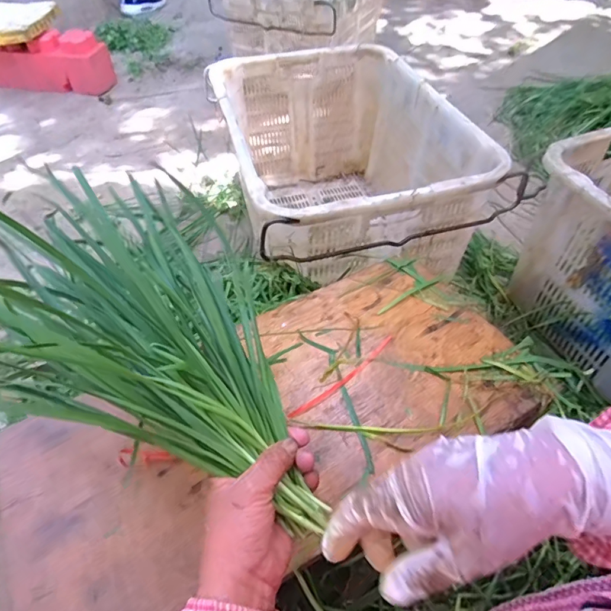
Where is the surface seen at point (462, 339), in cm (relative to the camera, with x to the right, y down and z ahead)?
(20.5, 4.5, 58.6)

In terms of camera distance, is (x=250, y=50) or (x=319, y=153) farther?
(x=250, y=50)

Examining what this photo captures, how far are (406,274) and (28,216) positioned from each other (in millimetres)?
1065

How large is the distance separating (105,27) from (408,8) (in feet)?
4.413

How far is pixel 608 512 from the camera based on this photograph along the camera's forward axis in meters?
0.225

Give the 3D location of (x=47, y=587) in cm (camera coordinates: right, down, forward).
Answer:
(-23.7, 25.9, 41.2)

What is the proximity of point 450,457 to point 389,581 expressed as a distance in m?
0.081

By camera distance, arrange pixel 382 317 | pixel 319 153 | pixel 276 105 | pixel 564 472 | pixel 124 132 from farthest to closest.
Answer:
pixel 124 132 → pixel 319 153 → pixel 276 105 → pixel 382 317 → pixel 564 472

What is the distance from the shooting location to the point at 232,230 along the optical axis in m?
1.177

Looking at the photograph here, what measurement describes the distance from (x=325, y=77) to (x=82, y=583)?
1.120 meters

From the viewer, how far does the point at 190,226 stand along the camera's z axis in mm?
1180

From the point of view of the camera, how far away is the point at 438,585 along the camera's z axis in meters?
0.247

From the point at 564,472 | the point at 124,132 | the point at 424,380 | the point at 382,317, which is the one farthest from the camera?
the point at 124,132

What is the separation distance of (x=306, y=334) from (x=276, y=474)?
0.951 ft

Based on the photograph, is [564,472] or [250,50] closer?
[564,472]

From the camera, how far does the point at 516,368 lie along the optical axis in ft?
1.794

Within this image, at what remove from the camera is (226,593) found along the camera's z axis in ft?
0.904

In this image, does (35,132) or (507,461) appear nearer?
(507,461)

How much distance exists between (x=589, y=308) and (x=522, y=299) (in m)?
0.162

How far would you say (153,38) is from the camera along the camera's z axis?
1910 mm

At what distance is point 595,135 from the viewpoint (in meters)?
0.793

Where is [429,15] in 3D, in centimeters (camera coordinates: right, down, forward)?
(56.1, -131.2, 202.7)

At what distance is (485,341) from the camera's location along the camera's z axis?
22.79 inches
